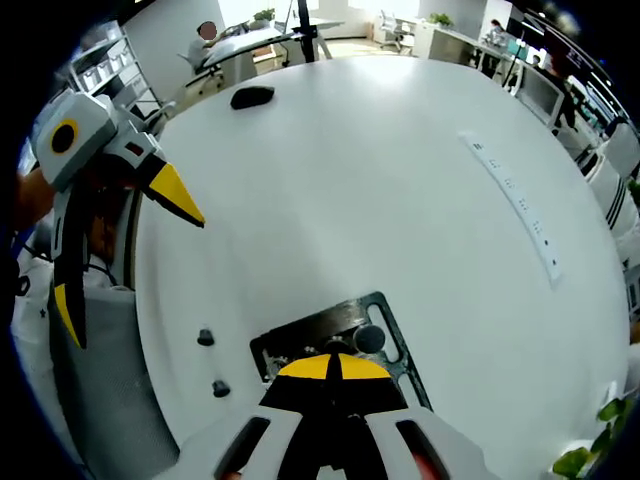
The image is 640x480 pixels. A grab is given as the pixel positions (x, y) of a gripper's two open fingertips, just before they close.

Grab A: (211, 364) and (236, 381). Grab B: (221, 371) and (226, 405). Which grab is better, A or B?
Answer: B

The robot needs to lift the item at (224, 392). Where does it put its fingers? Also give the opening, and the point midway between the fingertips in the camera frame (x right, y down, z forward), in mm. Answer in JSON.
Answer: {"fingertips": [[214, 371], [232, 404]], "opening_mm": 40, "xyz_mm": [-110, 135, 168]}

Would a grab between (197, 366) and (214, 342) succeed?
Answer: No

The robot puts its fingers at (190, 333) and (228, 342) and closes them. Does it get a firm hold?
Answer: Yes

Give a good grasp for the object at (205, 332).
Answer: [[198, 351], [216, 326]]

